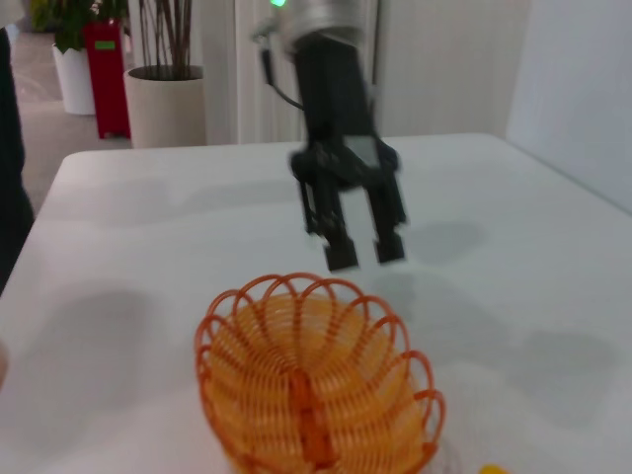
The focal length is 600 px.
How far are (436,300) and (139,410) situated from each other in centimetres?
23.5

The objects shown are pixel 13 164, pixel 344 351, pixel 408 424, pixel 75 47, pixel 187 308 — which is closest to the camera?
pixel 408 424

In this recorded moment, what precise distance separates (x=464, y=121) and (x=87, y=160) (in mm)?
588

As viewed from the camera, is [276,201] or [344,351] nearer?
[344,351]

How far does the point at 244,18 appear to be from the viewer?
131.6 centimetres

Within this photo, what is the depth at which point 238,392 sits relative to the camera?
346 mm

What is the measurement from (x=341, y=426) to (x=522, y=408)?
114 mm

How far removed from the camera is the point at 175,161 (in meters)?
0.76

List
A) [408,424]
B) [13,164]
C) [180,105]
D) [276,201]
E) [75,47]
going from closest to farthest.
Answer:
[408,424] → [276,201] → [13,164] → [180,105] → [75,47]

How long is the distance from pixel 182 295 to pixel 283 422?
0.17 meters

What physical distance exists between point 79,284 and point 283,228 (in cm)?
19.3

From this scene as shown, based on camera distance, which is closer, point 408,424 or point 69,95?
point 408,424

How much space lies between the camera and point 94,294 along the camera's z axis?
0.47m

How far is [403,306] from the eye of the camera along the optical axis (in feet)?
1.51

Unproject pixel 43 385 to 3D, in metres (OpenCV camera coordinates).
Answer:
(-0.172, 0.091, 0.374)

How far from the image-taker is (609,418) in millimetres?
356

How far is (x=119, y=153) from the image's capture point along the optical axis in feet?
2.57

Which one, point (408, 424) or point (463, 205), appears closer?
point (408, 424)

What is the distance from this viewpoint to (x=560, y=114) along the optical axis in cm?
74.5

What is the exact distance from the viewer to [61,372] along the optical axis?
0.39 metres

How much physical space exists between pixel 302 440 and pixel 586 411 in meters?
0.17

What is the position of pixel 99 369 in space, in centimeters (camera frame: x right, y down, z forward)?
(-14.4, 8.5, 38.9)

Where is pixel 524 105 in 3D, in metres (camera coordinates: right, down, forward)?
(0.275, -0.181, 0.819)
